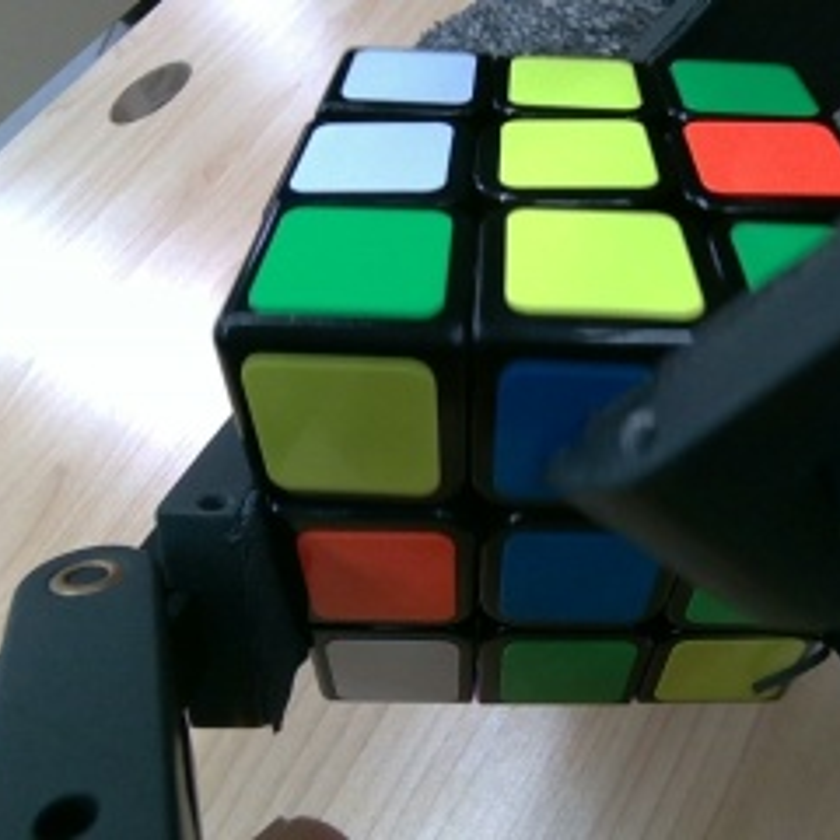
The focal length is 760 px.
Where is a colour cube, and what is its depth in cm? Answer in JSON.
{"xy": [537, 204], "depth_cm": 6.0}
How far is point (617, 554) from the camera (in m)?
0.073
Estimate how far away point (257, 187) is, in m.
0.298
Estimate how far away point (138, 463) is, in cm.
23.1
